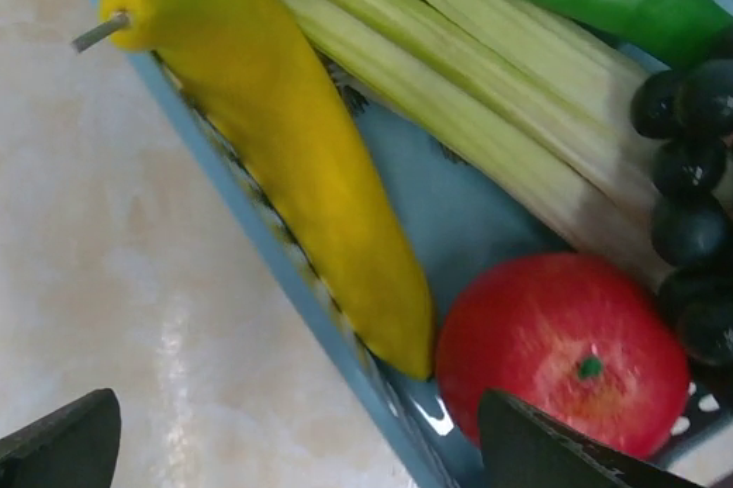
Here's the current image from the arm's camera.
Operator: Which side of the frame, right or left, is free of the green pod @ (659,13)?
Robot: left
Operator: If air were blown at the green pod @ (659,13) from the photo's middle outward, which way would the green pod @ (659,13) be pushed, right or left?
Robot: right
